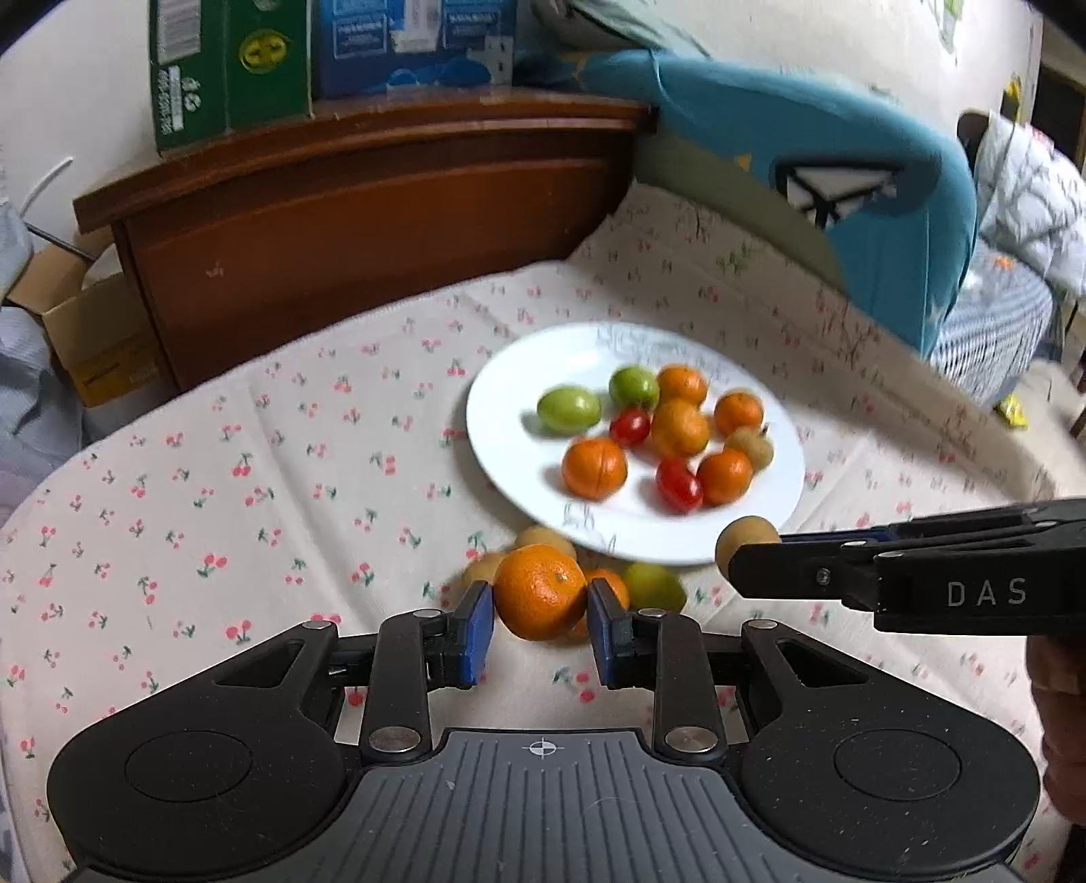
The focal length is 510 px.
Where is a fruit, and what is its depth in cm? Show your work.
Location: (541, 583)
Edge pixels: (539, 544), (539, 640)
Size in pixels = 640 − 544 = 96 px
Physical size ≈ 2.9 cm
Depth = focal length × physical size / size in pixels = 510 × 2.9 / 96 = 15.4 cm
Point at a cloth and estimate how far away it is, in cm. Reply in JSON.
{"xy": [318, 479], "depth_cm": 25.7}
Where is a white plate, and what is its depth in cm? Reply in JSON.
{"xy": [631, 526], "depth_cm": 24.3}
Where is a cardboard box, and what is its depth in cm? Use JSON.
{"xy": [432, 44], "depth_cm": 41.9}
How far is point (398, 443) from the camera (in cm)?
28.3
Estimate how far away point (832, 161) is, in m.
0.27
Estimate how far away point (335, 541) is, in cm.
23.2
